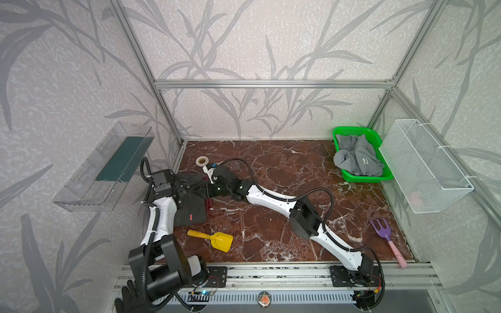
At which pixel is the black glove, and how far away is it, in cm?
(130, 297), 70.2 cm
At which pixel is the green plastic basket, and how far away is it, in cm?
(360, 158), 104.8 cm
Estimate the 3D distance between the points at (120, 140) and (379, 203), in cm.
122.0
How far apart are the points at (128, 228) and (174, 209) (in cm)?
41.3
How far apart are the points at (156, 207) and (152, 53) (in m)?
0.721
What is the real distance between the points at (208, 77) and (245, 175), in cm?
54.5
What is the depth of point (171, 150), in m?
1.203
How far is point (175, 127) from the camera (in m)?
1.185
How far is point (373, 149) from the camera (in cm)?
111.4
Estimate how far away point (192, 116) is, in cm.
115.0
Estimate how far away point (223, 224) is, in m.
0.898
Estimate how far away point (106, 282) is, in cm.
70.1
